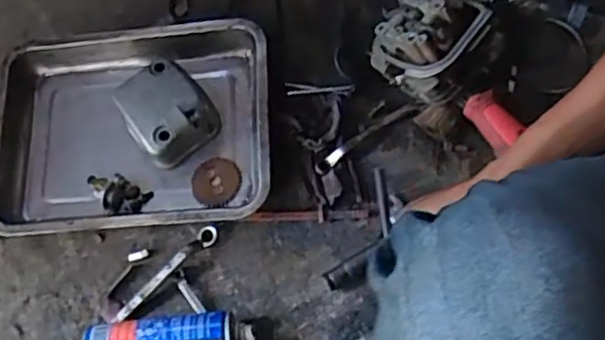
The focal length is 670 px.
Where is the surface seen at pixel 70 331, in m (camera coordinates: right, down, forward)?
(-0.270, 0.188, 0.772)

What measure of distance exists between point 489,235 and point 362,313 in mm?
488

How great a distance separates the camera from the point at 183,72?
32.47 inches

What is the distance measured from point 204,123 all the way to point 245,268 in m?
0.186

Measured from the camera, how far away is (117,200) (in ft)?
2.652

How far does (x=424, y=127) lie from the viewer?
31.57 inches

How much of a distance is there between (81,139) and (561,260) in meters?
0.724

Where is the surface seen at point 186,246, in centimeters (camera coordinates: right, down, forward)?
(-13.6, 9.0, 78.1)

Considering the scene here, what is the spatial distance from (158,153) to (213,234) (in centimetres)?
11.9

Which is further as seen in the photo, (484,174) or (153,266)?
(153,266)

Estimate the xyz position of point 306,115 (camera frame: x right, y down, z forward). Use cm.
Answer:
(0.5, -6.7, 81.1)

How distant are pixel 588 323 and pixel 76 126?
74.8 cm

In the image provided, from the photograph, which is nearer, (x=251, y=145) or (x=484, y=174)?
(x=484, y=174)

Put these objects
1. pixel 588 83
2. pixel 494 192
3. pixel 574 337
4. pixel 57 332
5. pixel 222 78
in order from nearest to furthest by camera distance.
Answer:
pixel 574 337 → pixel 494 192 → pixel 588 83 → pixel 57 332 → pixel 222 78

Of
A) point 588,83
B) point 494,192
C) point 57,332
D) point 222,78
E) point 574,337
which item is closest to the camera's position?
point 574,337

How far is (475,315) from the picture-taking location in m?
0.258

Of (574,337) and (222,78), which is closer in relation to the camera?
(574,337)

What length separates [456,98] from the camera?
0.788m

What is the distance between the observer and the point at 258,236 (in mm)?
784

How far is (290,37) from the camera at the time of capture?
2.856ft

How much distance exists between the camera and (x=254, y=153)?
2.617ft

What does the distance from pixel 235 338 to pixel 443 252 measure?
48.4 cm
